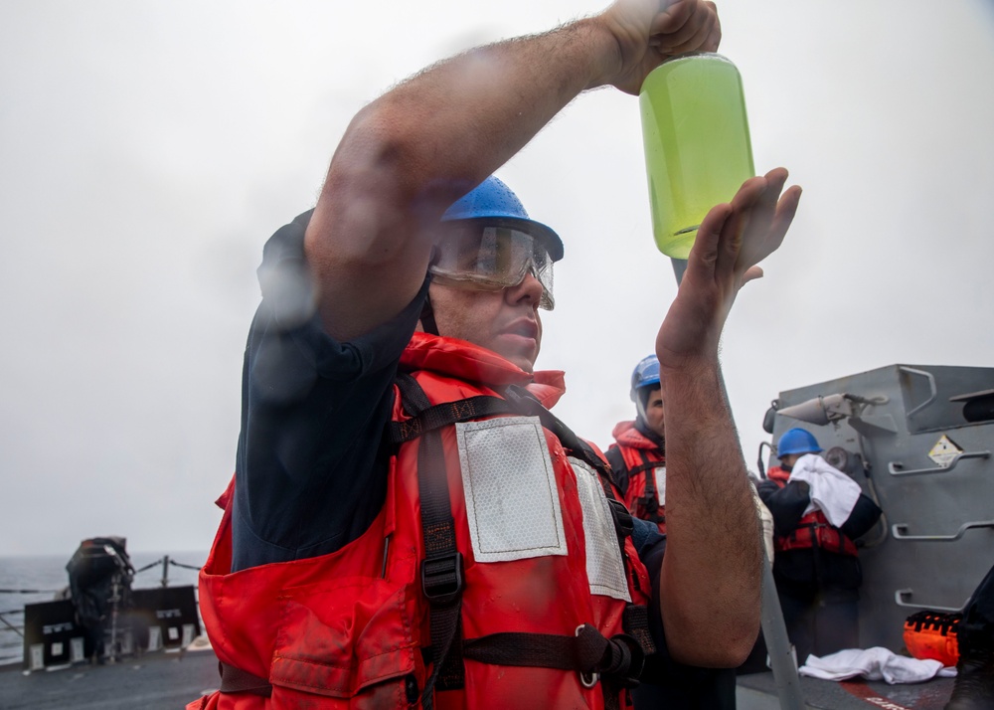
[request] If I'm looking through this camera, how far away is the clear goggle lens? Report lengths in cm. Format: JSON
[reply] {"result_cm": 80.7}
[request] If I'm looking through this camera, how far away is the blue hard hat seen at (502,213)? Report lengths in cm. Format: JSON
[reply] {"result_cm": 82.7}
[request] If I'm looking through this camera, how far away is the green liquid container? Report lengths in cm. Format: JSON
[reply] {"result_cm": 55.4}
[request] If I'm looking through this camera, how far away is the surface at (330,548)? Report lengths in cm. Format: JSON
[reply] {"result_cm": 55.1}
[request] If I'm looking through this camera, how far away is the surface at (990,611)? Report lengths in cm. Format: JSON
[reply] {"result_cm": 123.3}
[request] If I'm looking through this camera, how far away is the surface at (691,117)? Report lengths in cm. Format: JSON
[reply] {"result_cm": 55.9}
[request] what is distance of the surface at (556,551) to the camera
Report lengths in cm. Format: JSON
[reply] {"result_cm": 57.8}
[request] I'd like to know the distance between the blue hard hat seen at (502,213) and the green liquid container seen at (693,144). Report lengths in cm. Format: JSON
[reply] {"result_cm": 30.7}
